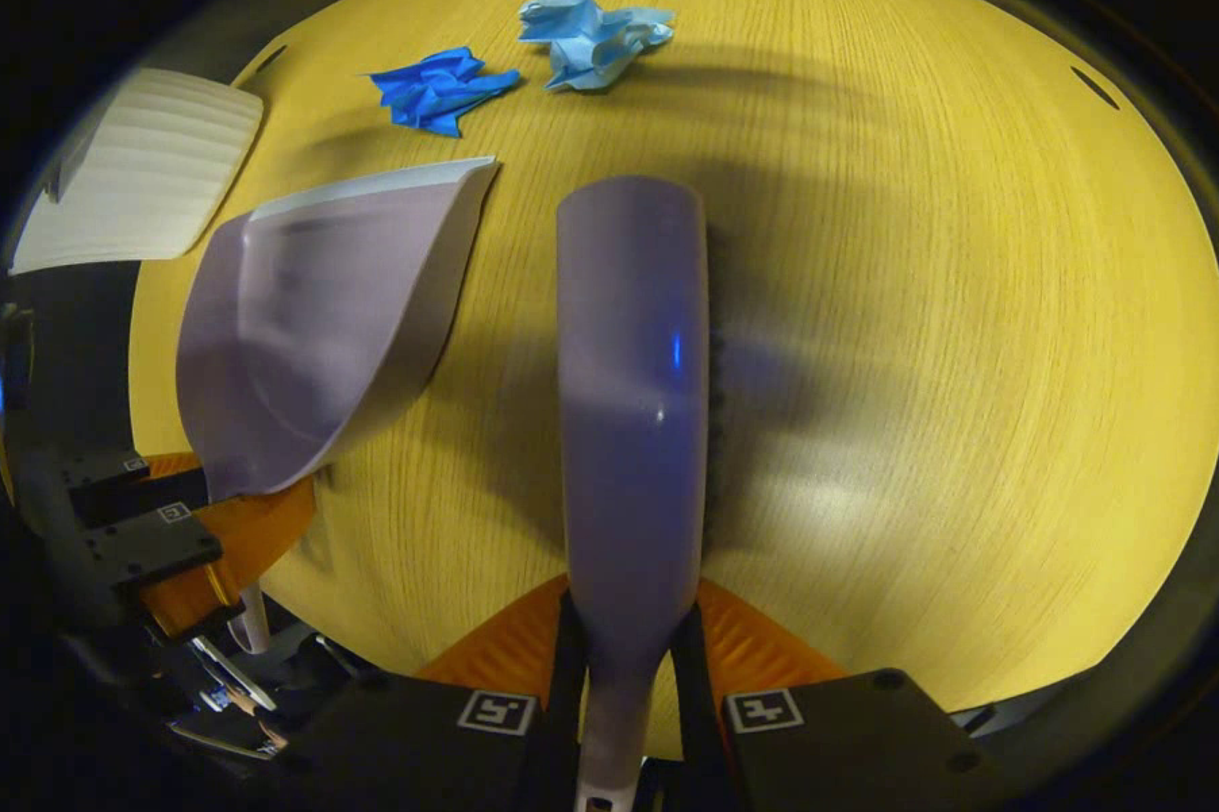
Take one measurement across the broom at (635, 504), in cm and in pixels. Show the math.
True size ≈ 3.3 cm
Edges: (566, 504), (703, 504)
Apparent size = 703 - 566 = 137 px
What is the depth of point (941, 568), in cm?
12.3
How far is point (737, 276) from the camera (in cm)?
12.4
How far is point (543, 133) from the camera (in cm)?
12.8
